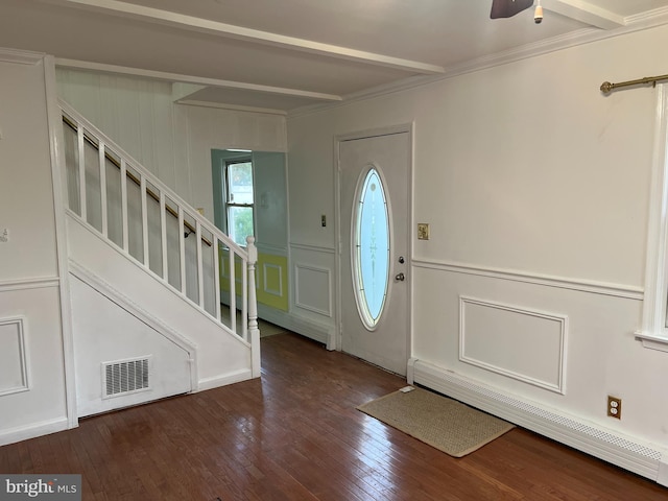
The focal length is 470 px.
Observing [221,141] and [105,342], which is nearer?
[105,342]

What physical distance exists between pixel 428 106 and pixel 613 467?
2532 millimetres

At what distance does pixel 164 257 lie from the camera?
3.40m

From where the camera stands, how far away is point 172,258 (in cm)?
419

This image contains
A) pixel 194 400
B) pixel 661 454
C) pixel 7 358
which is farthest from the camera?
pixel 194 400

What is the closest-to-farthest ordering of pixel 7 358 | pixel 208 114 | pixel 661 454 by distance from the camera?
pixel 661 454, pixel 7 358, pixel 208 114

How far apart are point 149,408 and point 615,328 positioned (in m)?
2.99

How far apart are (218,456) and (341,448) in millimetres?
712

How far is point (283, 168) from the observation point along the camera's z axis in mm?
5020

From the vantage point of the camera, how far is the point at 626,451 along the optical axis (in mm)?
2467

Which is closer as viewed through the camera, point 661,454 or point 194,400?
point 661,454

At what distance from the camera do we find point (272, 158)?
5.17m

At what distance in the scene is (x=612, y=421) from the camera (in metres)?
2.59

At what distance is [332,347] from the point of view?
455cm

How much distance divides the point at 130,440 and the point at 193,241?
1.84 meters

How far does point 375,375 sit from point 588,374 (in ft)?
5.55

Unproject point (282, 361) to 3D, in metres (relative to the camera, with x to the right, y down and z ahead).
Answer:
(-0.47, 1.00, 4.25)

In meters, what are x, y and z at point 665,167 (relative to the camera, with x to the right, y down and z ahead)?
(1.61, -0.40, 2.30)

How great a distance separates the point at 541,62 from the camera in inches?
108

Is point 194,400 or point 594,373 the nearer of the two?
point 594,373

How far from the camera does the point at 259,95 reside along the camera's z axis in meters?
4.07

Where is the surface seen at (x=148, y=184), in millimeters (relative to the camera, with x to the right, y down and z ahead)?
(-1436, -514, 3658)

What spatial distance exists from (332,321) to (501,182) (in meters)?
2.23
